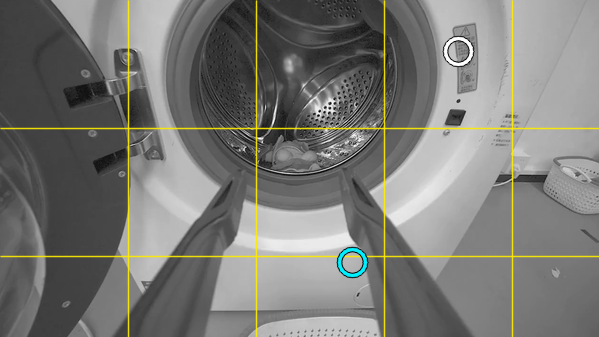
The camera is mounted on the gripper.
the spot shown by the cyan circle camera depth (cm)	43.4
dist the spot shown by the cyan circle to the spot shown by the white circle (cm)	36.7
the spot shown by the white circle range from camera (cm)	26.7
